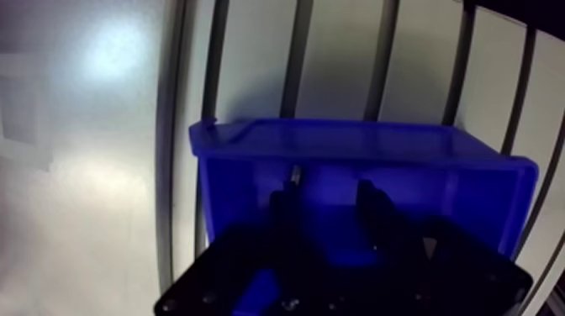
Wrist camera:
For this image, is point column 67, row 177 less than 37 centimetres away from the camera? -> yes
Give me the range from the camera to point column 501, row 178. Tell me briefly. -> Measured from the camera, point column 501, row 178 is 12.6 centimetres away.
Is point column 321, row 204 at a shallower depth than the blue bin located at column 353, row 139? -> no
How much distance separates the camera from point column 208, row 71? Tell me briefly. -> The distance between the lens and point column 208, row 71 is 19.4 centimetres.
Please report the distance between the lens and point column 483, row 186. Tell me briefly. -> Looking through the camera, point column 483, row 186 is about 14.6 centimetres away.
